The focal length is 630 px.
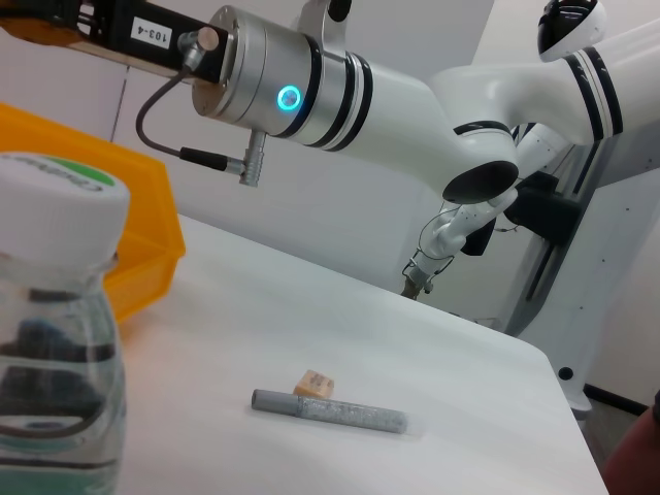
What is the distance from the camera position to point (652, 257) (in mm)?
2746

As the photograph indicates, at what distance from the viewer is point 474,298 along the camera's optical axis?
2779mm

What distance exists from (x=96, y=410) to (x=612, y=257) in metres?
1.957

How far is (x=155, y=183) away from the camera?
470 mm

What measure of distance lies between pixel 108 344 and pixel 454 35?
659mm

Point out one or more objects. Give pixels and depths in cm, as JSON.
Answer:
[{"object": "eraser", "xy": [315, 385], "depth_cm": 44.5}, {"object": "bottle", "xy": [51, 340], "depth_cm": 16.6}, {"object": "trash can", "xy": [153, 222], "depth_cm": 47.9}]

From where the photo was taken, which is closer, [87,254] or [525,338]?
[87,254]

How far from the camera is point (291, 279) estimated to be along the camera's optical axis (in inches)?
27.46

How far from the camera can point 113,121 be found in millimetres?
817

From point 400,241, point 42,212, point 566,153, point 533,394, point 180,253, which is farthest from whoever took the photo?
point 566,153

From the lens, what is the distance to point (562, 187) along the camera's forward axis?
1.999 m

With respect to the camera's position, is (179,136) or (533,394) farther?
(179,136)

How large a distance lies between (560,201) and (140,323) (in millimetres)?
1649

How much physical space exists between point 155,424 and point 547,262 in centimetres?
179.5

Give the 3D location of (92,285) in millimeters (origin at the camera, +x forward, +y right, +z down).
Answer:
(170, -62, 9)

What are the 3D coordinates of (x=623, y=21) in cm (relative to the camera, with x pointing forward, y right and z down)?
(256.8, 121.5, -93.2)

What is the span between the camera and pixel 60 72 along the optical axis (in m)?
0.675

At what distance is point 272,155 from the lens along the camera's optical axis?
0.796 m
